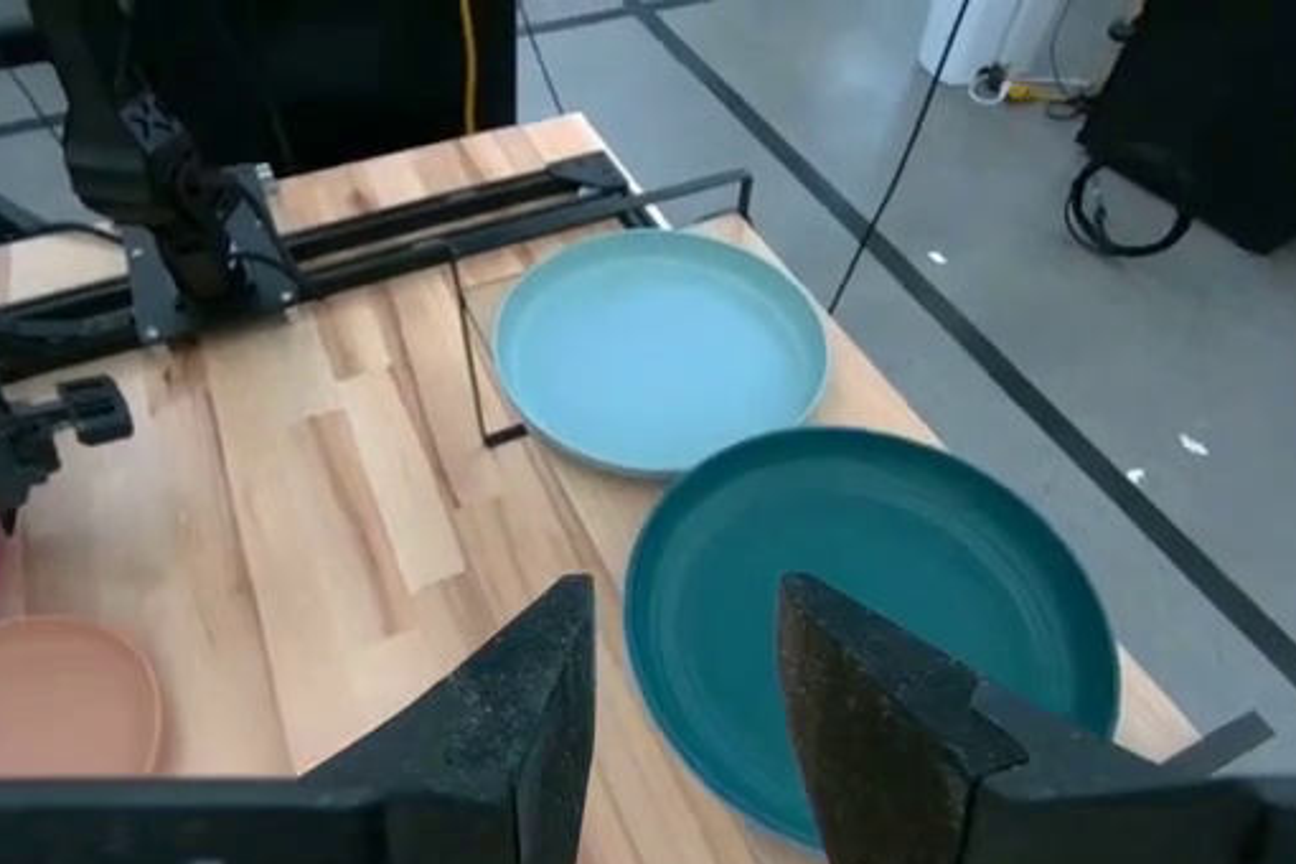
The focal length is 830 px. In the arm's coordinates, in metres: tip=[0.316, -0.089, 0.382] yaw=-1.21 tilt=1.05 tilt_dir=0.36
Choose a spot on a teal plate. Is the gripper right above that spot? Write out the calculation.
Teal plate: pixel (928, 560)
Spot straight below the gripper: below the picture
Offset right in the picture ≈ 0.128 m
Offset up in the picture ≈ 0.147 m
Picture right, in the arm's axes = (cos(yaw), sin(yaw)) = (cos(-1.21), sin(-1.21)) = (0.353, -0.936)
Picture up, in the arm's axes = (-sin(yaw), cos(yaw)) = (0.936, 0.353)
Move = offset right * picture right + offset up * picture up = 0.128 * (0.353, -0.936) + 0.147 * (0.936, 0.353) = (0.183, -0.068) m
Target = tip + move = (0.316, -0.089) + (0.183, -0.068) = (0.499, -0.157) m
Length of the move = sqrt(0.183^2 + (-0.068)^2) = 0.195 m
Lined up (within 0.02 m)? 0.195 >= 0.02, so no
